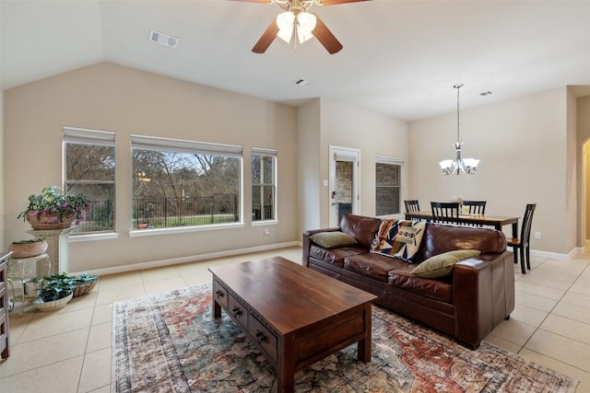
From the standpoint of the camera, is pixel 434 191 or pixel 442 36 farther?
pixel 434 191

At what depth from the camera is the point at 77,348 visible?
209 cm

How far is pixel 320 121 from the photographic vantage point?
5129 millimetres

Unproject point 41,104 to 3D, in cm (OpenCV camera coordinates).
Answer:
(-326, -118, 338)

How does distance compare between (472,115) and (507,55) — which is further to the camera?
(472,115)

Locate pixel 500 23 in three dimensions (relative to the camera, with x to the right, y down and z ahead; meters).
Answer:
(2.20, -1.86, 2.81)

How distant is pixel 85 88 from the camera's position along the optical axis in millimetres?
3631

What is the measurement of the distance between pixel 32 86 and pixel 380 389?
4.94 metres

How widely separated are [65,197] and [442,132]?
7.10 metres

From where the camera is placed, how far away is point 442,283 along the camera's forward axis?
7.05 ft

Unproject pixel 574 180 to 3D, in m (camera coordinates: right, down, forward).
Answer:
(5.14, -0.29, 4.83)

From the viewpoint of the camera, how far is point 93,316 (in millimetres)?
2609

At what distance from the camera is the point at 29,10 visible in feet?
7.53

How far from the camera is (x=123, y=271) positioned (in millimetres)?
3914

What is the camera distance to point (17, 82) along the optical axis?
3168 millimetres

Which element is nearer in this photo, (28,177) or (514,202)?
(28,177)

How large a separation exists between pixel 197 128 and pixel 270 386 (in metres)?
4.01

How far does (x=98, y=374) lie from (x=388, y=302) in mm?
2380

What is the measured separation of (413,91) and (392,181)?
8.25 feet

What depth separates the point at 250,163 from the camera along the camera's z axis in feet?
16.7

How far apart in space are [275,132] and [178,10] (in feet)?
9.53

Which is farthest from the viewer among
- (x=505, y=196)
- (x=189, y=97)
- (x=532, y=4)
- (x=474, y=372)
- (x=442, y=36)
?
(x=505, y=196)

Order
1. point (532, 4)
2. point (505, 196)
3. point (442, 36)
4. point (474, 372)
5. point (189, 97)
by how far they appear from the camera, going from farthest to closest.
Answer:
point (505, 196), point (189, 97), point (442, 36), point (532, 4), point (474, 372)
